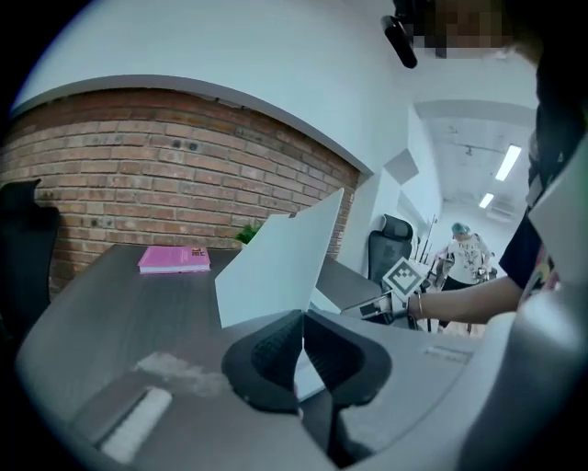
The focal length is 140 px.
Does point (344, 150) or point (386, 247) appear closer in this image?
point (344, 150)

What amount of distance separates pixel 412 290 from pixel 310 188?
71.6 centimetres

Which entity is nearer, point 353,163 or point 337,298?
point 337,298

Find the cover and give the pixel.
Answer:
(277, 270)

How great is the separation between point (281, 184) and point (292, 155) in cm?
17.3

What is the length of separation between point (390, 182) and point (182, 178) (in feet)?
4.289

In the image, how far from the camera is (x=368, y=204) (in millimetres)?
911

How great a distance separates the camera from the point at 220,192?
0.550 m

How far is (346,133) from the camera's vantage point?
0.637 meters

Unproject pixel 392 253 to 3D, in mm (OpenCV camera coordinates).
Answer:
(731, 110, 948)

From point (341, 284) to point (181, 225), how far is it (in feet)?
2.464

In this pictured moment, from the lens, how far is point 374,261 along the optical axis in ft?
2.939

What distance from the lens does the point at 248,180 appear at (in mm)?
599

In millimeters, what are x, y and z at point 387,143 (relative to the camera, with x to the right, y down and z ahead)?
(626, -678, 758)

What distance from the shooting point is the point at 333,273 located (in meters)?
0.677

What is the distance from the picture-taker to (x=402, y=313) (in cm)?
21.2

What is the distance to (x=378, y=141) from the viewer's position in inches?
31.00

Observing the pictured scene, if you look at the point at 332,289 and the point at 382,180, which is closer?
the point at 332,289
